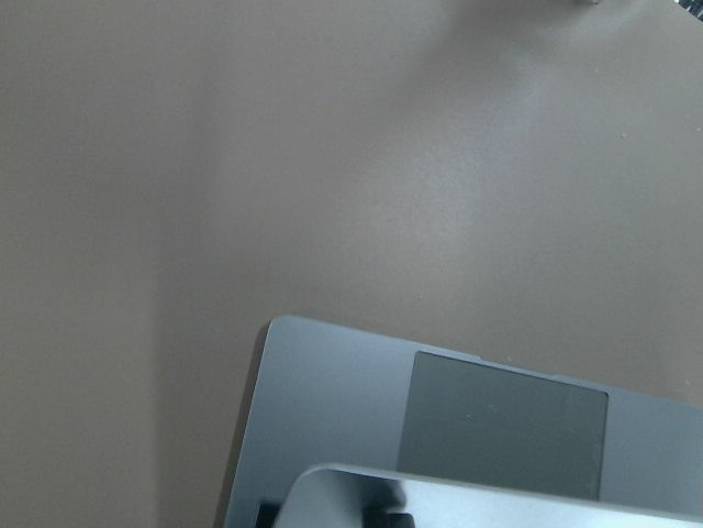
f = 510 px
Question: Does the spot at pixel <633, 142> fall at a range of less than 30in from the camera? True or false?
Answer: true

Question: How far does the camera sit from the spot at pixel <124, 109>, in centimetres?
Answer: Depth: 27.0cm.

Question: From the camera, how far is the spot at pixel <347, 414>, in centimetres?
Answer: I'd estimate 27.7cm.

